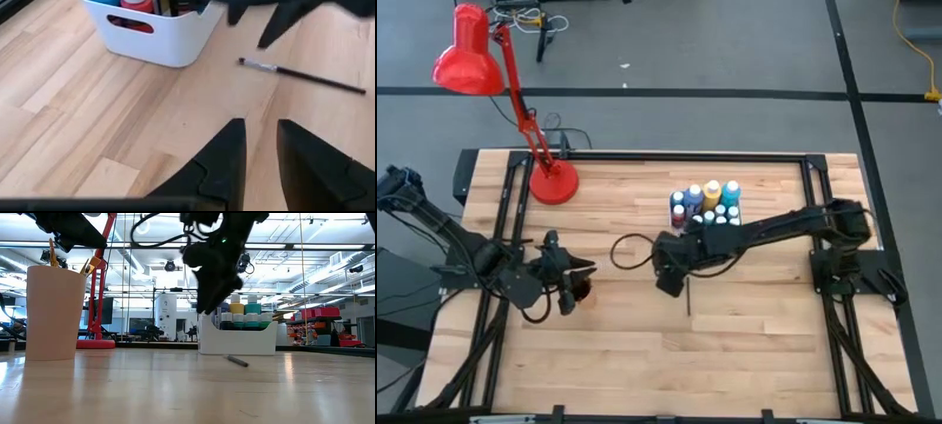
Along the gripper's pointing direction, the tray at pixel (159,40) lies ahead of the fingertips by 266 mm.
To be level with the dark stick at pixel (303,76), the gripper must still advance 282 mm.
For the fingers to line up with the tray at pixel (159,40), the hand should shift 93 mm left.
